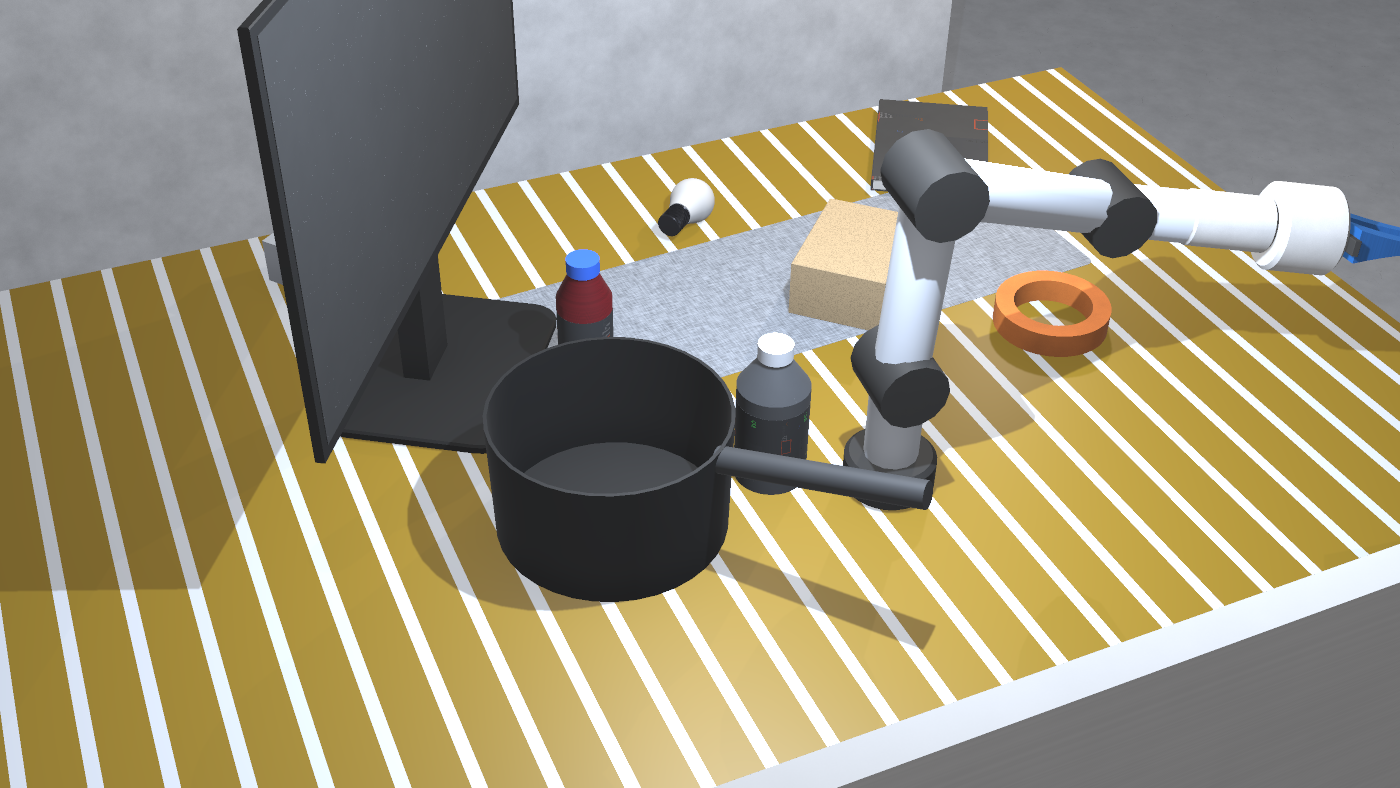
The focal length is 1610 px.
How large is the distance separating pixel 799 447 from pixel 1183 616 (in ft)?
1.10

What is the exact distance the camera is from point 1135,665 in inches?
27.71

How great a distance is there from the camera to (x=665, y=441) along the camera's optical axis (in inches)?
55.32

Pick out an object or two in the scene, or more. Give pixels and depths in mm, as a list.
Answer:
- monitor (383, 208): 1263 mm
- box (844, 265): 1542 mm

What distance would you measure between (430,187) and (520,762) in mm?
505

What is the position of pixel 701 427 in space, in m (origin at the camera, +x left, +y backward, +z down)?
(-0.001, -1.364, 0.028)

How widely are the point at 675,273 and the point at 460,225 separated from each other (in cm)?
24.4

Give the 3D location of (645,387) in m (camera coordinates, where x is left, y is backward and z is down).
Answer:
(0.047, -1.378, -0.006)

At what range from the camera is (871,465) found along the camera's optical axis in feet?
4.43

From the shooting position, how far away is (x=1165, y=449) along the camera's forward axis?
4.680ft

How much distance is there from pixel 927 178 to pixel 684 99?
1.01 metres

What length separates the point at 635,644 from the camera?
1.24 meters

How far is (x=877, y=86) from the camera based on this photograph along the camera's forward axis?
2.25 metres

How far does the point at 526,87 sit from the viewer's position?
2.02 m

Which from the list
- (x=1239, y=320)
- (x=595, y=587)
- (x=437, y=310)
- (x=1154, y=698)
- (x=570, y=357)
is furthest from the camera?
(x=1239, y=320)

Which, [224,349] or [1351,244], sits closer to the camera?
[1351,244]

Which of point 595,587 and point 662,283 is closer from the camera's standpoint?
point 595,587

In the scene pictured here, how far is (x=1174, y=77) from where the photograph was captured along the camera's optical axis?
3.39 metres
